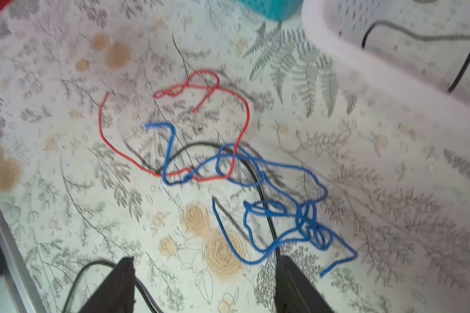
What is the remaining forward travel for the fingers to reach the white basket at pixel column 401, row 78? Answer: approx. 0.078 meters
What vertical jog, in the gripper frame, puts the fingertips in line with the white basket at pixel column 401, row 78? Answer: up 0.046 meters
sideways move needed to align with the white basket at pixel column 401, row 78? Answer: right 0.114 meters
